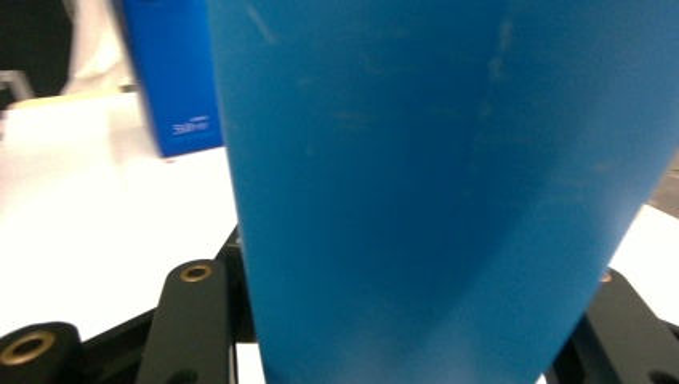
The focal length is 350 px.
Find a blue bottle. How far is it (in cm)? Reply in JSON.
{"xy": [454, 128], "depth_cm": 4.3}
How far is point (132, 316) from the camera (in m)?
0.22
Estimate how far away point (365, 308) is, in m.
0.06
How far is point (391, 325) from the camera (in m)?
0.06
